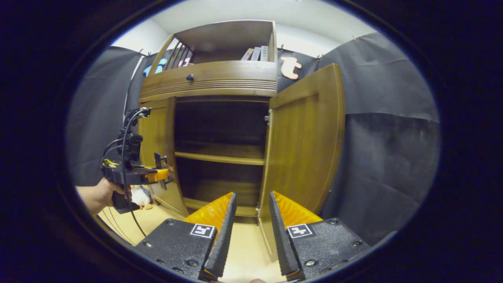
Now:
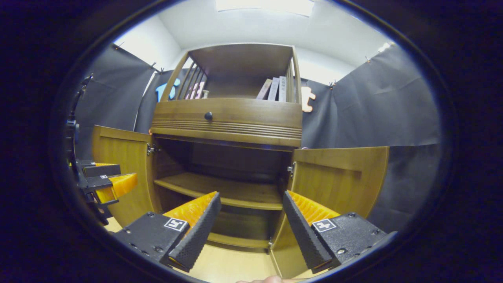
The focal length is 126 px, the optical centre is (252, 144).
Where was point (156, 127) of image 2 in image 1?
[144, 96]
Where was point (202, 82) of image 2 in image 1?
[187, 58]
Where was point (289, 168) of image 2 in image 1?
[266, 117]
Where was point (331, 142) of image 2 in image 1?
hidden
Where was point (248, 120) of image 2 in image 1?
[226, 77]
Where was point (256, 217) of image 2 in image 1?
[245, 182]
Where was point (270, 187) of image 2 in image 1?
[255, 147]
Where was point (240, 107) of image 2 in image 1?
[219, 67]
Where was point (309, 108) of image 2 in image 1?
[295, 76]
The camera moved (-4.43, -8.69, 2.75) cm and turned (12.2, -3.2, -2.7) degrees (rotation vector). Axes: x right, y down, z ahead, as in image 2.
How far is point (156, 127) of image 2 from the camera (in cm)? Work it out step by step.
Match in image 1: (144, 96)
Lens distortion: too large to triangulate
Depth by eye ≈ 37.6 cm
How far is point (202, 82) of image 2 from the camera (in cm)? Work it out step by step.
Match in image 1: (187, 58)
Lens distortion: too large to triangulate
Depth by eye ≈ 75.6 cm
